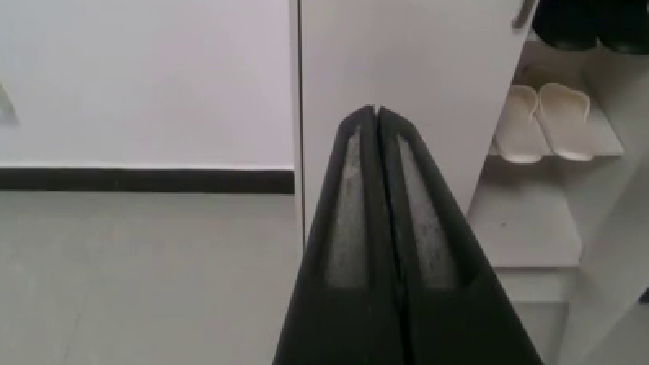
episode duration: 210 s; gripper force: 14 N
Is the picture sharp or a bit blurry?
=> A bit blurry.
Is the cabinet located at (424, 13) or the spot at pixel (72, 295) the nearer one?
=> the cabinet located at (424, 13)
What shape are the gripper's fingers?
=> They are long and taper towards the tips.
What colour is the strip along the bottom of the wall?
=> The strip along the bottom of the wall is black.
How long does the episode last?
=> 210 s
